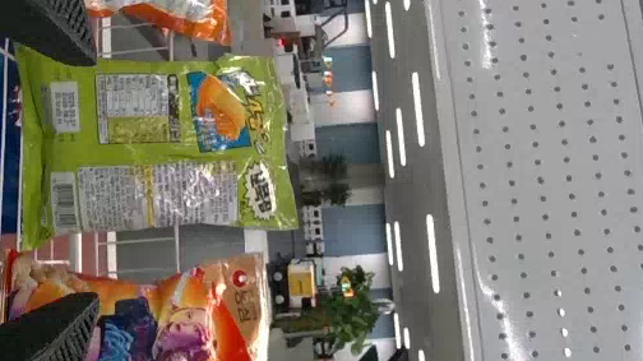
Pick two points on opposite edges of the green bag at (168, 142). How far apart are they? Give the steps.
Physical size ~ 22.0 cm
Edge pixels: (24, 147), (284, 138)
Size in pixels = sqrt((284 - 24)**2 + (147 - 138)**2) = 260 px
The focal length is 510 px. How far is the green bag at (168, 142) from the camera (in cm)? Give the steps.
Distance = focal length * physical size / size in pixels = 510 * 22.0 / 260 = 43.2 cm
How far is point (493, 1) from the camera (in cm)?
45.7
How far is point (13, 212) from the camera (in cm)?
42.7
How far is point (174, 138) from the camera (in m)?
0.412
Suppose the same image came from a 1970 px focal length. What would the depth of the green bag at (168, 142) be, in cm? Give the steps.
Distance = focal length * physical size / size in pixels = 1970 * 22.0 / 260 = 166.7 cm
